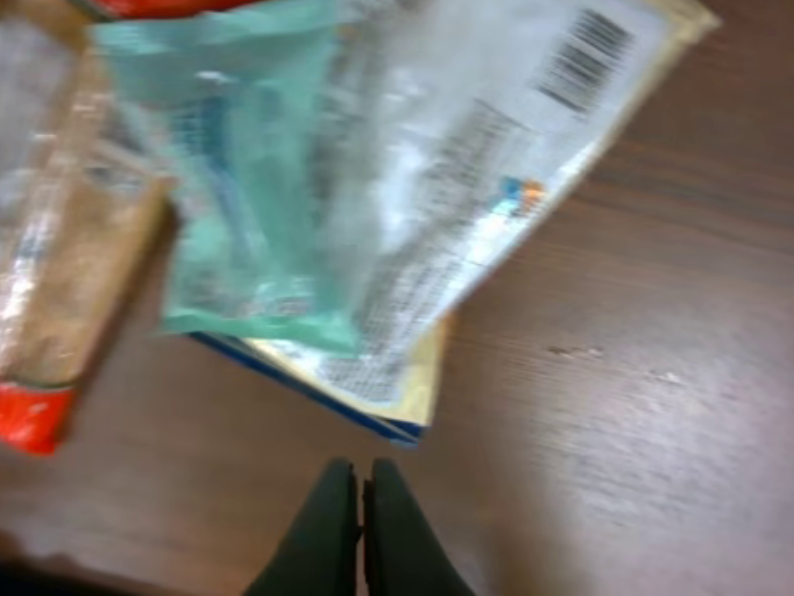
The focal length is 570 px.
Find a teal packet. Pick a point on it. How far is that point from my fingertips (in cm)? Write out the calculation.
Where the fingertips would meet: at (355, 487), depth ≈ 9.5 cm
Teal packet: at (240, 177), depth ≈ 19.9 cm
Forward = object depth - fingertip depth = 19.9 - 9.5 = 10.4 cm
Right of the fingertips ≈ -4.1 cm
Down from the fingertips ≈ -7.1 cm
Total distance = √(forward² + right² + down²) = √(10.4² + (-4.1)² + (-7.1)²) = 13.2 cm
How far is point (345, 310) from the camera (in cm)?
22.8
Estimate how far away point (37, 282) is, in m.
0.248
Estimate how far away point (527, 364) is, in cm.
26.8
